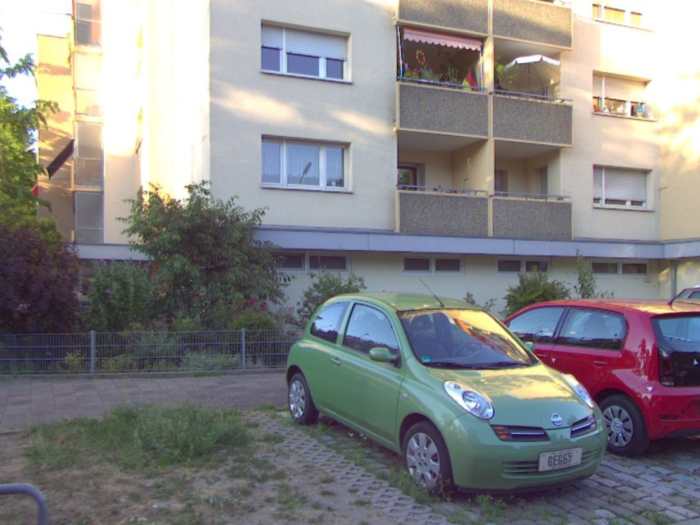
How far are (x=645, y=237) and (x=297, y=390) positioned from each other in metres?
15.7

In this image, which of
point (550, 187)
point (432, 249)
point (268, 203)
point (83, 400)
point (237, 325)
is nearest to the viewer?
point (83, 400)

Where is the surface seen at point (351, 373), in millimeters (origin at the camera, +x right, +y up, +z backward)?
(0, -1045, -6124)

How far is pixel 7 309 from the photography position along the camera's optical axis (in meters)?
10.1

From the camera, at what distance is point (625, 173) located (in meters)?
20.6

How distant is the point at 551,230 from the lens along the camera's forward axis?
728 inches

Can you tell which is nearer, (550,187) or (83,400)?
(83,400)

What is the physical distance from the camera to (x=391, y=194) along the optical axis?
16.9 meters

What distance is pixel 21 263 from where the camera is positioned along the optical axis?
1012 cm

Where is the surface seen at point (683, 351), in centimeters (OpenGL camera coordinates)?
(317, -83, -626)

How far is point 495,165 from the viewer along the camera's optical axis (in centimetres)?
2033

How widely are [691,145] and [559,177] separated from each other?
4.24 meters

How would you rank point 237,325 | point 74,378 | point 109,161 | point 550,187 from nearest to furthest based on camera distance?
point 74,378
point 237,325
point 550,187
point 109,161

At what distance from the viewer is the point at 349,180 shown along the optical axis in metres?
16.7

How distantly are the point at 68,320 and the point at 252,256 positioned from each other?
14.4 feet

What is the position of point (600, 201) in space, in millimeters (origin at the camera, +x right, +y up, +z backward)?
(7618, 1781, -20168)

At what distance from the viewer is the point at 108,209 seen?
24231mm

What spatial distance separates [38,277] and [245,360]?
152 inches

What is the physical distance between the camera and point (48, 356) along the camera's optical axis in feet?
36.0

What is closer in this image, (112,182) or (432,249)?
(432,249)

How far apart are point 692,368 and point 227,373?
21.6 ft

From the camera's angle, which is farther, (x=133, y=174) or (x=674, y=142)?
(x=133, y=174)

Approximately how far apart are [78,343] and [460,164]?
12.0 meters
